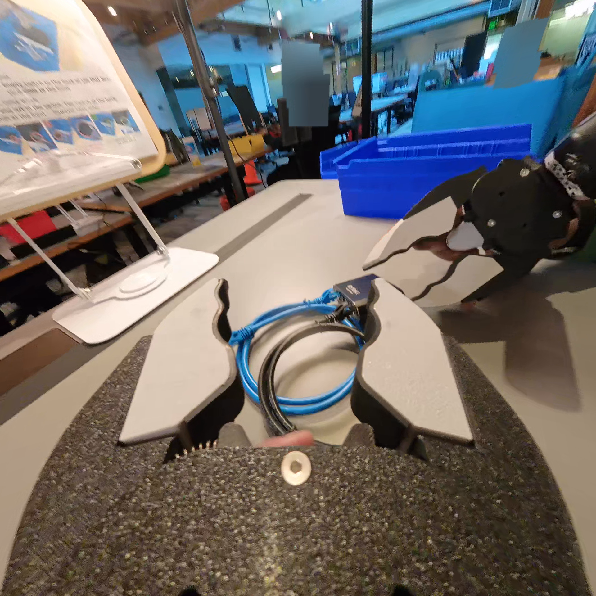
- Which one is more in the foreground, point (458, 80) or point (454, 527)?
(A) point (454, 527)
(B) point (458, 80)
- A
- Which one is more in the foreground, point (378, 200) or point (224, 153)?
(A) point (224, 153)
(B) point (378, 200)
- B
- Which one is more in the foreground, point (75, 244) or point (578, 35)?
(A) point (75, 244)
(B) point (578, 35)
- A
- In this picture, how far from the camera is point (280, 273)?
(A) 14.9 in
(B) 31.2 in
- A
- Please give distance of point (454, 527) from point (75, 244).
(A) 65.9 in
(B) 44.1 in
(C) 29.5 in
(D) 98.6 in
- A
